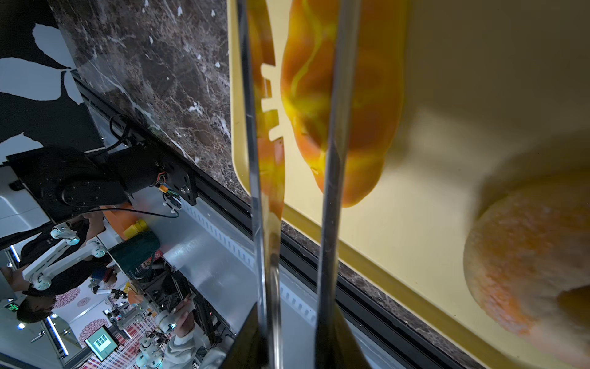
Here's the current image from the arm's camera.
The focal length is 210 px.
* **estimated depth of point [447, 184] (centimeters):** 11.2
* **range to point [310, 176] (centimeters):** 16.4
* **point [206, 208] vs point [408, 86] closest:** point [408, 86]
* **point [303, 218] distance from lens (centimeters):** 18.8
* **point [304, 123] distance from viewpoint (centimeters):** 10.3
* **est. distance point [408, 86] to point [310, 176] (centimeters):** 8.4
